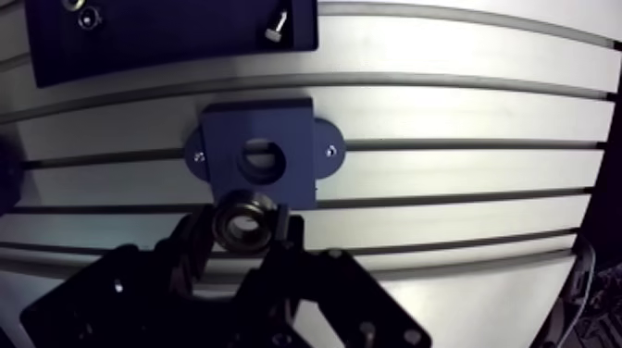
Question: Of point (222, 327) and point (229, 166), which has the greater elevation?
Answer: Point (222, 327)

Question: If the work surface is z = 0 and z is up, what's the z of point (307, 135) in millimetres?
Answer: Approximately 24 millimeters

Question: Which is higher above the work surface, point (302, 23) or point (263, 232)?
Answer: Point (263, 232)

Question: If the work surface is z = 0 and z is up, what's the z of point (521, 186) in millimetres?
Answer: Approximately 0 millimeters

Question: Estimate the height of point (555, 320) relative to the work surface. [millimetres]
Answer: Approximately 18 millimeters

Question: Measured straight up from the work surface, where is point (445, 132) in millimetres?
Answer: Approximately 0 millimeters

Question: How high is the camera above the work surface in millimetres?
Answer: Approximately 244 millimeters

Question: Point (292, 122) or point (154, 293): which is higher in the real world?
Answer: Point (154, 293)

